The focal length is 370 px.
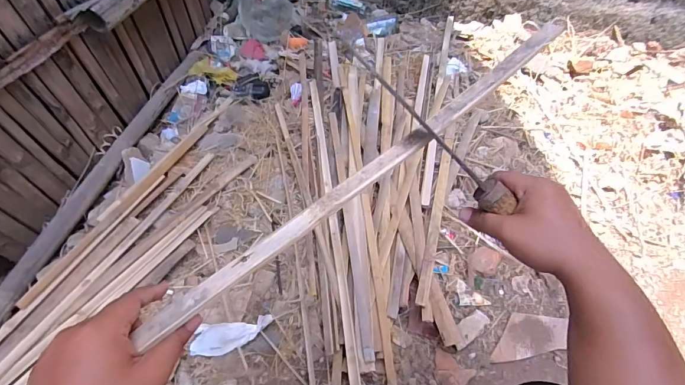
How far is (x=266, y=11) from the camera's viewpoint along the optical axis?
1.324 m

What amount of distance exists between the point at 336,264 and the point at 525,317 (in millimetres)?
416

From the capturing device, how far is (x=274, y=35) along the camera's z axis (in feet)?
4.330

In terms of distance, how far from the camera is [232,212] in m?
0.912

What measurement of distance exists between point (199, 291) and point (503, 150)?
915 mm

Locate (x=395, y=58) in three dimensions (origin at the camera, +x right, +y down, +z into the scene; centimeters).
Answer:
(18.1, -45.3, 125.1)

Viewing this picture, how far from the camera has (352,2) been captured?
1.384 meters

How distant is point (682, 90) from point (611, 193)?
585 millimetres

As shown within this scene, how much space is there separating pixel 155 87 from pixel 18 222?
513mm

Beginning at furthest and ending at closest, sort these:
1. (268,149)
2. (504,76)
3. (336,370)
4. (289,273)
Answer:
(268,149)
(289,273)
(336,370)
(504,76)

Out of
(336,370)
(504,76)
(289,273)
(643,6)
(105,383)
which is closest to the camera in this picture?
(105,383)

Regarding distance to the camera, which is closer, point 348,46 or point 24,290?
point 24,290

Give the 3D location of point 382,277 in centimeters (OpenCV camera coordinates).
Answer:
(8.5, 18.1, 78.9)

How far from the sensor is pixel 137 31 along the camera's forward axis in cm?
100.5

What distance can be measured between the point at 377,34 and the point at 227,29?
1.712 ft

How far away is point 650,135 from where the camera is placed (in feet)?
3.376

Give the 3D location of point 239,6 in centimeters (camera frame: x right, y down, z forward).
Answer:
(-35.0, -63.4, 126.7)

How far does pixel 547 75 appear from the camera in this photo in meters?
1.200

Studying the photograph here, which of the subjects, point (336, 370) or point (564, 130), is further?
point (564, 130)

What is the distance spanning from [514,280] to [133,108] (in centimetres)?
107.1

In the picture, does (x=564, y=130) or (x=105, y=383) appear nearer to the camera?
(x=105, y=383)

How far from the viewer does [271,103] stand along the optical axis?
1115 millimetres

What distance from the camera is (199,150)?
101.4 centimetres
